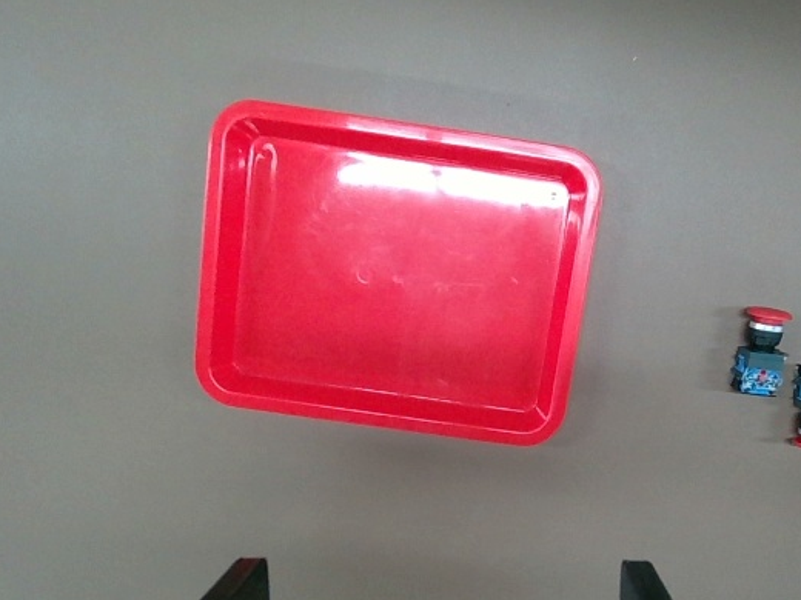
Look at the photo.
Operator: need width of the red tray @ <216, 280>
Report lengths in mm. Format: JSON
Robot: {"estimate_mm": 333}
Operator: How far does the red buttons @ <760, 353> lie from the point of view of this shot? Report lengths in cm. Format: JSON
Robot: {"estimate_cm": 53.4}
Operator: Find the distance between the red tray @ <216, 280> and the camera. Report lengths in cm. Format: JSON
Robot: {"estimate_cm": 51.8}
